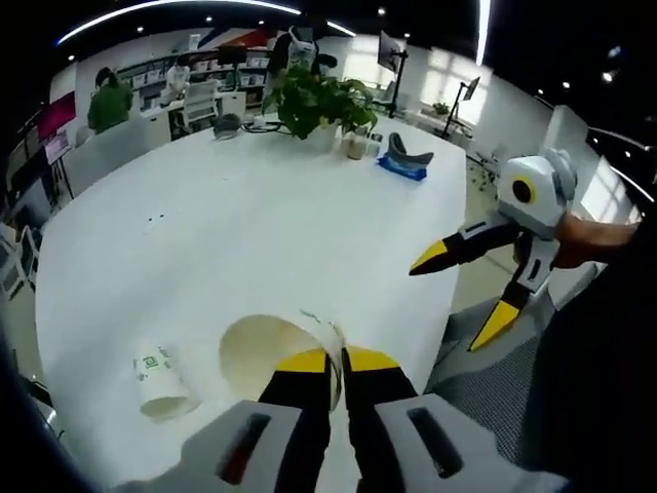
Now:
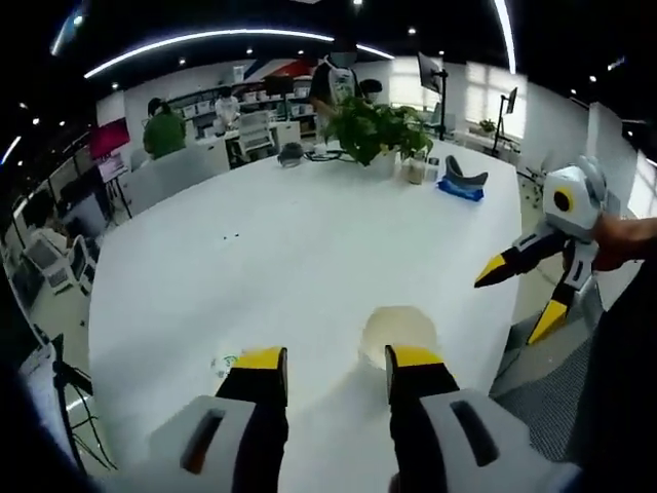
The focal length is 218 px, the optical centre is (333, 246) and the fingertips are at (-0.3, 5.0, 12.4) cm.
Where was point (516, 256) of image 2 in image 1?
[460, 243]
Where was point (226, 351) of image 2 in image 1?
[146, 351]
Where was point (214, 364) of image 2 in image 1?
[135, 366]
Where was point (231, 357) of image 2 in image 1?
[149, 358]
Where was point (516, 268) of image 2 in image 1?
[459, 257]
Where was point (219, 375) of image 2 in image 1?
[139, 378]
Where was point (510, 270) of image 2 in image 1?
[452, 259]
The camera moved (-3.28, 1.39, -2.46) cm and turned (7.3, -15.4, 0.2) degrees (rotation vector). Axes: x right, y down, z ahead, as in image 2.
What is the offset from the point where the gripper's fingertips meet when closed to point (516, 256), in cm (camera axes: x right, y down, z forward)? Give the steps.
Same point in image 1: (460, 243)
Lens distortion: too large to triangulate
Depth by eye ~ 19.4 cm
Right of the camera ~ 22.2 cm
Down from the camera ~ 1.1 cm
From the fingertips = (right, down, depth) - fingertips = (22.2, 1.1, 19.4) - (-0.3, 5.0, 12.4) = (22.5, -3.9, 7.0) cm
Would the fingertips close on that exact spot? no
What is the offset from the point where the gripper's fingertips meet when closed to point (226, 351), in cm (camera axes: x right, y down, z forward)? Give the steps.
Same point in image 1: (146, 351)
Lens distortion: too large to triangulate
Depth by eye ~ 22.0 cm
Right of the camera ~ -13.1 cm
Down from the camera ~ 12.8 cm
From the fingertips = (right, down, depth) - fingertips = (-13.1, 12.8, 22.0) - (-0.3, 5.0, 12.4) = (-12.8, 7.8, 9.6) cm
Would the fingertips close on that exact spot? no
